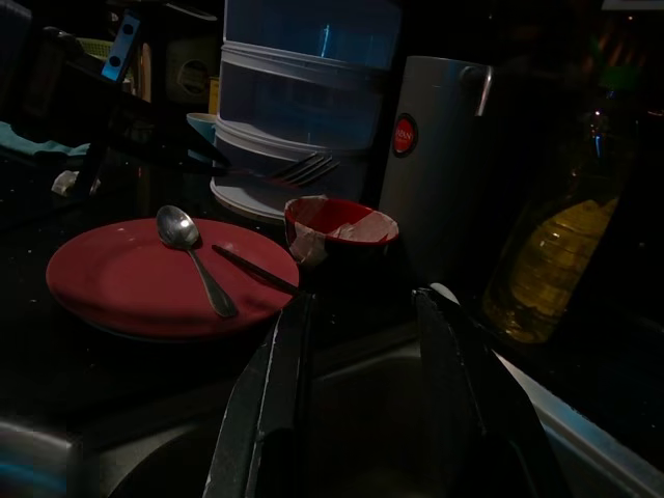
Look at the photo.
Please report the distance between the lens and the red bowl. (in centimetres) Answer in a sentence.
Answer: It's roughly 54.1 centimeters from the lens.
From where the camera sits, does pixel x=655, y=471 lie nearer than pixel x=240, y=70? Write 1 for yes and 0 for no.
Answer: 1
